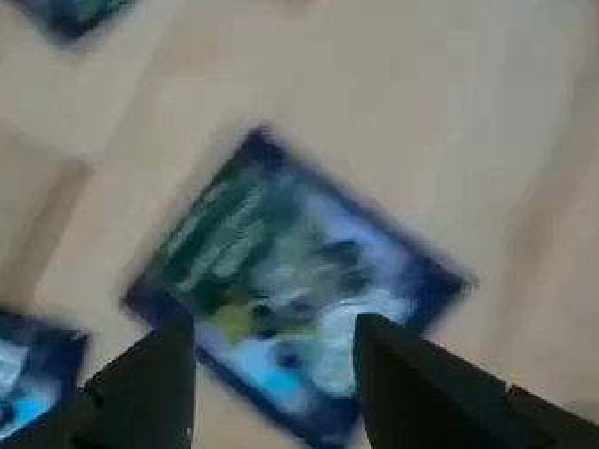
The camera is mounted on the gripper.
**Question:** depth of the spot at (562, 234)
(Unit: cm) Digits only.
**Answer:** 17.2

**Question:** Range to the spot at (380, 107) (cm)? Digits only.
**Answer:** 17.5

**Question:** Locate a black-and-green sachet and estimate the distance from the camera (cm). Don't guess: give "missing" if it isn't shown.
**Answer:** (295, 285), 16.3 centimetres

